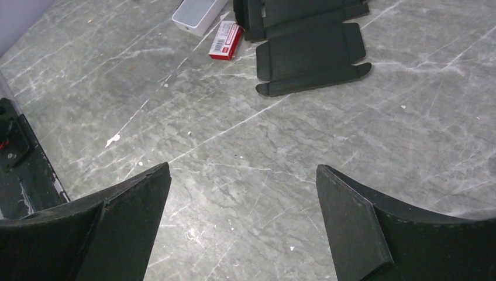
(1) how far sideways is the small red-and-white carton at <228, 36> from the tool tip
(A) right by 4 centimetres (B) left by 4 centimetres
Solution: (B)
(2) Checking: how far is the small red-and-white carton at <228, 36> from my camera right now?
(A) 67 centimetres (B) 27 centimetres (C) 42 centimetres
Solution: (C)
